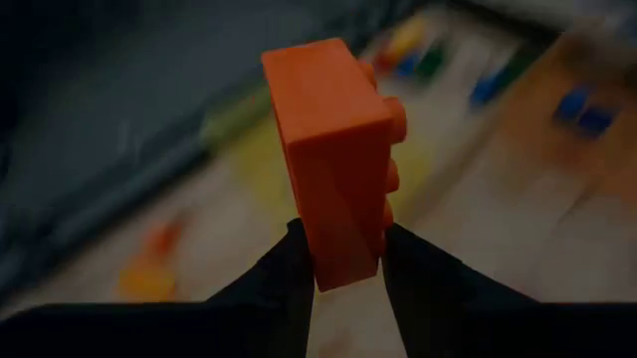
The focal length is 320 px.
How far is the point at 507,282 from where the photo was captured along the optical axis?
13.70 inches

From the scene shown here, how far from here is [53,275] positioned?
410mm

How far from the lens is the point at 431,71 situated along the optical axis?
0.52m

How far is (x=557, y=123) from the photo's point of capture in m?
0.44

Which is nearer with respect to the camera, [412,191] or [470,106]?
[412,191]

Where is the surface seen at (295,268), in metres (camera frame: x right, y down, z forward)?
(-0.006, 0.019, 0.071)

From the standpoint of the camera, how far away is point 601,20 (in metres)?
0.53

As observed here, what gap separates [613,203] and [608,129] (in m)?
0.12

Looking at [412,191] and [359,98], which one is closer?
[359,98]

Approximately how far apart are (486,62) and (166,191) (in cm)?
53.4

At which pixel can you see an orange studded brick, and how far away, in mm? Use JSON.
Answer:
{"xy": [333, 158], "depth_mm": 65}

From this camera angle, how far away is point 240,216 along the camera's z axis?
0.42m

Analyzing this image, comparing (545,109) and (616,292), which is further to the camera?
(545,109)

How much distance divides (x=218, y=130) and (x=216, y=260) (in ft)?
0.59

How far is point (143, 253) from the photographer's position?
41.2cm

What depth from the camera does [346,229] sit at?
82mm

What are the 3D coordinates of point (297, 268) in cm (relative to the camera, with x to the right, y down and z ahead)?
(-0.5, 1.9, 7.1)

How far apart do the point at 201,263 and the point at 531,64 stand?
0.55 metres
